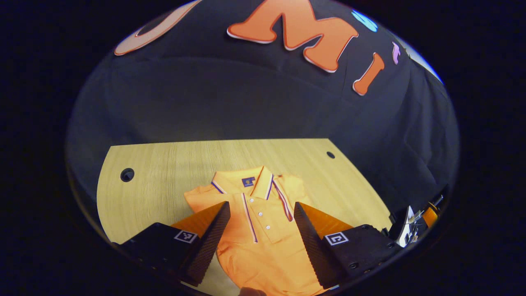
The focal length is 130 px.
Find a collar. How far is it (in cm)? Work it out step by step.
Location: (249, 181)
Opposite edges: (214, 175), (271, 183)
Apparent size = √((271 - 214)² + (183 - 175)²) = 58 px
True size ≈ 15.4 cm
Depth = focal length · true size / apparent size = 130 · 15.4 / 58 = 34.5 cm
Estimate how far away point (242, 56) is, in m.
0.237
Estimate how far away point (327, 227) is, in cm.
8.3
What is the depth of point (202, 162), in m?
0.355
